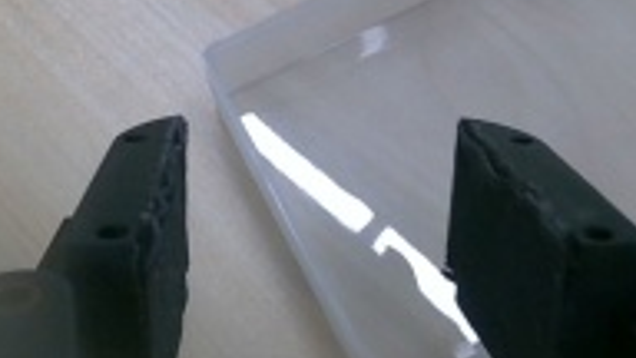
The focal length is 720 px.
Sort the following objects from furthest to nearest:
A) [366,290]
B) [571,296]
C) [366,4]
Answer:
[366,4] > [366,290] > [571,296]

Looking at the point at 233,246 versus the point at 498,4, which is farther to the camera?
the point at 498,4

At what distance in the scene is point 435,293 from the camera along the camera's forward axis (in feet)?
0.461

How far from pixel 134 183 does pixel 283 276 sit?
0.062 metres

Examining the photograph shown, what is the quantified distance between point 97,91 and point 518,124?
0.291 feet

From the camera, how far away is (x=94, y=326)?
0.073m

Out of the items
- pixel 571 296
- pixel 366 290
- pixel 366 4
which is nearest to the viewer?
pixel 571 296

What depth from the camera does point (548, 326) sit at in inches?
3.08

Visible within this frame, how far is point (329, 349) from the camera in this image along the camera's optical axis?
0.136 m

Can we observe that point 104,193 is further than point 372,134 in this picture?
No

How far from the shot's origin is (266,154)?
0.148 metres

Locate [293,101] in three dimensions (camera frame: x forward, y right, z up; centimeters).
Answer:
(15.2, -0.6, 1.7)

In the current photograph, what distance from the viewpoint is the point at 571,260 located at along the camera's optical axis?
0.241ft

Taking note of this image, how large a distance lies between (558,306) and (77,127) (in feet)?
0.349

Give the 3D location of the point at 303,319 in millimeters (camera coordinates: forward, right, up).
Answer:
(138, -3, -26)

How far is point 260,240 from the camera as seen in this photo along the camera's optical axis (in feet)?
0.466

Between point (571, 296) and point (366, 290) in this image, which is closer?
point (571, 296)

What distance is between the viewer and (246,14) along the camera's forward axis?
15.8 cm

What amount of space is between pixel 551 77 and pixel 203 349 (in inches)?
3.59

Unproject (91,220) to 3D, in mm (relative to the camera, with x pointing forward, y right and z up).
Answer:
(75, -24, -4)

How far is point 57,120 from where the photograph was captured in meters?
0.148

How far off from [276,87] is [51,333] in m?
0.098
